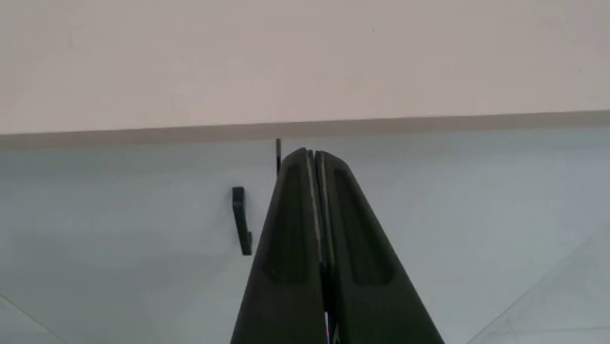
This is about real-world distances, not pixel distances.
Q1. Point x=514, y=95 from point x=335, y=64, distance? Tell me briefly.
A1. About 148 mm.

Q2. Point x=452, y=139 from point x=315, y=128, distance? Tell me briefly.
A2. About 117 mm.

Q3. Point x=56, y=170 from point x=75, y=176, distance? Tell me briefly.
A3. About 16 mm.

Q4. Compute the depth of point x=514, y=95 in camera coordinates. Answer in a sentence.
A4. The camera is 328 mm from point x=514, y=95.

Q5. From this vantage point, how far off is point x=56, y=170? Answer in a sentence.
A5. I'd estimate 333 mm.

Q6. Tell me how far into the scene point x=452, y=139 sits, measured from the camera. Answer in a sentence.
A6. The camera is 335 mm from point x=452, y=139.

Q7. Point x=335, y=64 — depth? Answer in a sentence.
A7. Point x=335, y=64 sits about 347 mm away.

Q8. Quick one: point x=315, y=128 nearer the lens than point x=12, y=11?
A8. yes

